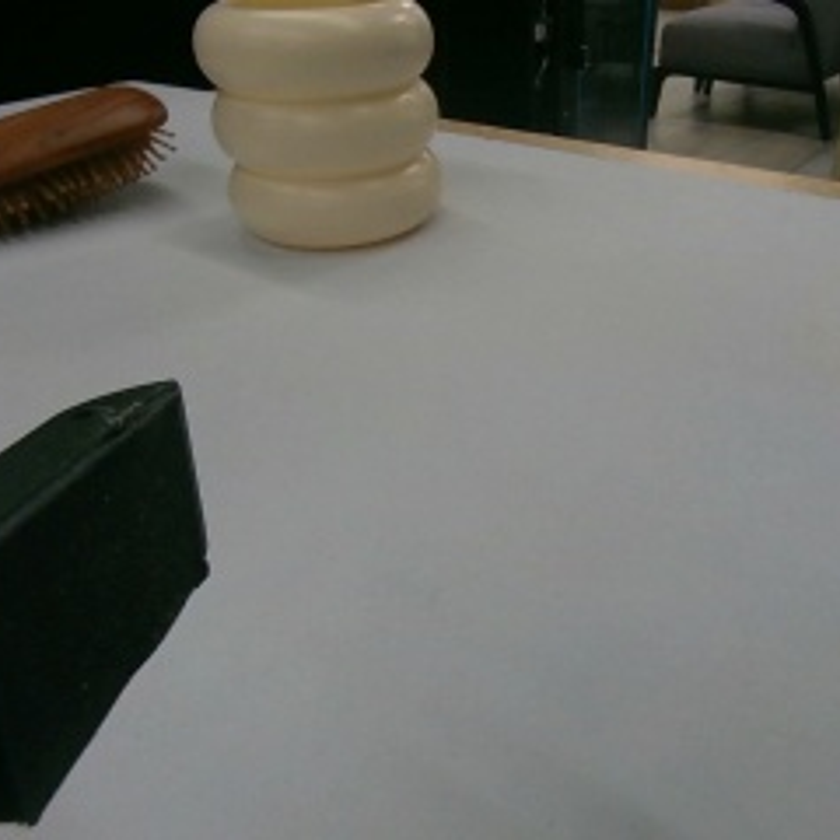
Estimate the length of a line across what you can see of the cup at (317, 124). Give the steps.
Physical span ≈ 9.7 cm
Opposite edges: (215, 124), (435, 124)
Span in the image = 435 − 215 = 220 px
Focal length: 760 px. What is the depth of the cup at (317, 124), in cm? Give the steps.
Distance from the camera = focal length × physical span / span in the image = 760 × 9.7 / 220 = 33.5 cm
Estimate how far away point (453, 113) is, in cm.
157.2
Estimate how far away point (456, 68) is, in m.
1.53
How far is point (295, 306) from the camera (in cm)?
30.7
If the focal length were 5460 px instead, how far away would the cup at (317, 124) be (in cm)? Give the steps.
Distance from the camera = focal length × physical span / span in the image = 5460 × 9.7 / 220 = 240.7 cm
